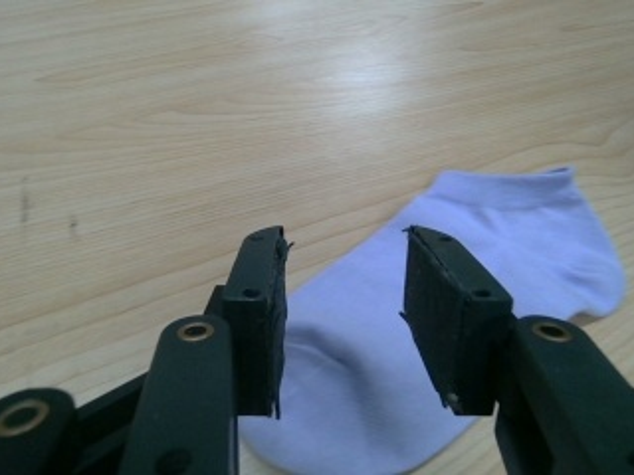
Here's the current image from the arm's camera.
Tell me if the ribbed cuff at x=516, y=187 is beyond 37 cm from the camera.

no

Quick one: pixel x=357, y=458 or pixel x=131, y=266, which is farther out from the camera?

pixel x=131, y=266

Please determine how far apart pixel x=163, y=74 and the ribbed cuff at x=516, y=187 are.

21.0 cm

